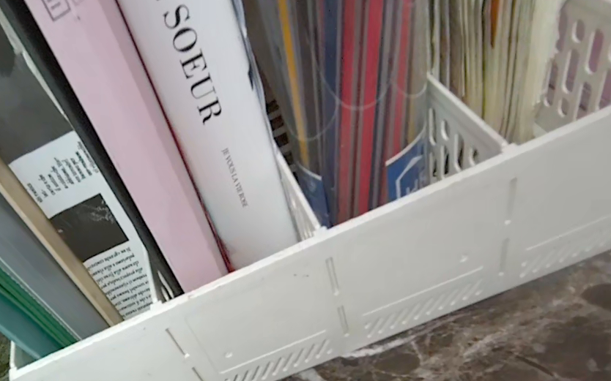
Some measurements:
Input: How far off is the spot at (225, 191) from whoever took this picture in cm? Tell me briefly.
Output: About 26.9cm from the camera.
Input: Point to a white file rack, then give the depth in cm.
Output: (379, 295), 26.1cm
